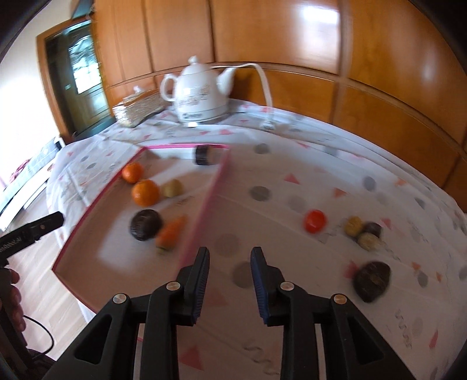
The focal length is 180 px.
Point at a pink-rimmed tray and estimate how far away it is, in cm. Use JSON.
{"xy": [210, 191], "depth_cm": 22.0}
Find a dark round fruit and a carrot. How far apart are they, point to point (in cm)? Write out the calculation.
Dark round fruit: pixel (145, 224), depth ~ 19.5 cm
Carrot: pixel (170, 231), depth ~ 19.5 cm
Offset in the image plane ~ 3.3 cm
Depth offset = 19.5 - 19.5 = 0.0 cm
Distance = sqrt(offset in the image plane**2 + depth offset**2) = sqrt(3.3**2 + 0.0**2) = 3.3 cm
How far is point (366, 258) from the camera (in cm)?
17.4
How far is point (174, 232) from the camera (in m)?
0.196
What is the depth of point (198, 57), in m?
0.453
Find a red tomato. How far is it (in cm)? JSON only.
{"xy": [314, 221], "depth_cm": 19.8}
